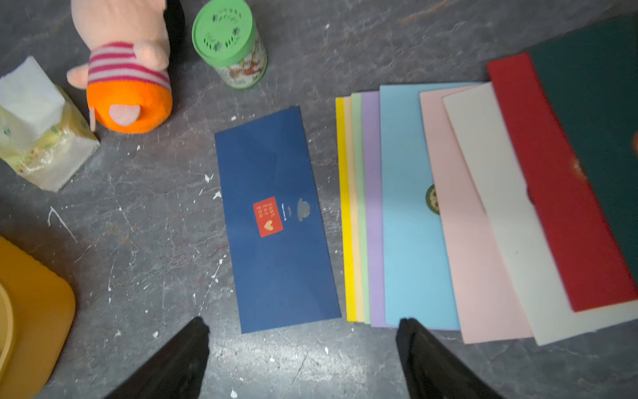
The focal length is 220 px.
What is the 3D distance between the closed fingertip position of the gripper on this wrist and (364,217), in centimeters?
15.4

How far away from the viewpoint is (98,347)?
272mm

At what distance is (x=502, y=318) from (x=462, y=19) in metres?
0.285

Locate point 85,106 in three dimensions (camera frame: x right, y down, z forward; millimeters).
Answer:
(-316, -123, 315)

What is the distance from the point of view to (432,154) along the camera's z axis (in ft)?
0.752

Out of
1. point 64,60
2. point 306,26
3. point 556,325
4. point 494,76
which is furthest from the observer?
point 64,60

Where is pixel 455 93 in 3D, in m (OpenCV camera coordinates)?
(0.151, -0.102, 0.230)

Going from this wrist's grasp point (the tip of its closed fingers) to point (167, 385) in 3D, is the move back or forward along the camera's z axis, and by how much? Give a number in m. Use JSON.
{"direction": "back", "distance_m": 0.028}

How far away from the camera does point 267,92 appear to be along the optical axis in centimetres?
27.0

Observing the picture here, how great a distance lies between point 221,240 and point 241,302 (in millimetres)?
68

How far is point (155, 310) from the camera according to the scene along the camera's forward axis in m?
0.265

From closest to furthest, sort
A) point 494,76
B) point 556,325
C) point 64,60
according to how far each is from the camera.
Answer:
point 556,325
point 494,76
point 64,60

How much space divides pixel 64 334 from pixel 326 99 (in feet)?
1.348

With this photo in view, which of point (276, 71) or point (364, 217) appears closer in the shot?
point (364, 217)

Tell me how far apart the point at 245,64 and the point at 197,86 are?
0.285ft

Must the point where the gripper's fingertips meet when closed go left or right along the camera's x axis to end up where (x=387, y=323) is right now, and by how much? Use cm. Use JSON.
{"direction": "right", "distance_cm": 7.7}

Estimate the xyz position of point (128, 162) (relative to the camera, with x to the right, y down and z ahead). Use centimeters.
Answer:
(-23.7, -4.6, 29.4)

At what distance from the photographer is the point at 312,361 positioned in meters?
0.229

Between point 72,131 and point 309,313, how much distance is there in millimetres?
351

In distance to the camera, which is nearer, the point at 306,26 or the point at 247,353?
the point at 247,353

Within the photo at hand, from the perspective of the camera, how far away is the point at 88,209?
0.976ft

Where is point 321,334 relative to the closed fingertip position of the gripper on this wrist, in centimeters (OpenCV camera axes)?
(1.2, 7.9, 13.5)

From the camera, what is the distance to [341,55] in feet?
0.853

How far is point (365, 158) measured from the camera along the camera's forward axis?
0.238 m

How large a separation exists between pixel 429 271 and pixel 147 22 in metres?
0.368

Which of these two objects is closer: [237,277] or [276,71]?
[237,277]

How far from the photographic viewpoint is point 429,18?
0.247m
